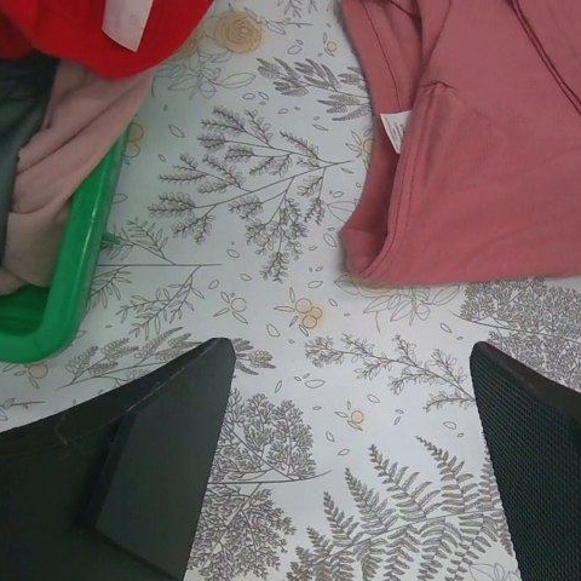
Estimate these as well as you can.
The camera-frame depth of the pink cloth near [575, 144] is 12 inches.
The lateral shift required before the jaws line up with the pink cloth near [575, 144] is 6 inches to the right.
